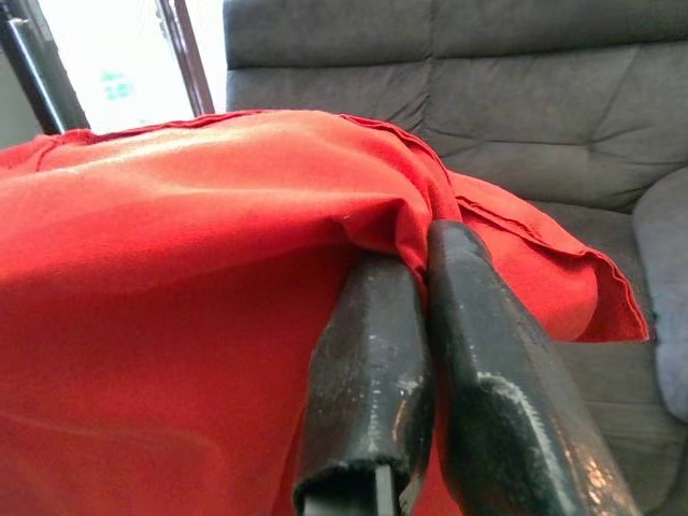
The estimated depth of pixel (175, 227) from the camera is 3 inches.
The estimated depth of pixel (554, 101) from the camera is 35 inches.
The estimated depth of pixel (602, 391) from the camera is 21 inches.
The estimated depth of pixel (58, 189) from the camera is 4 inches.
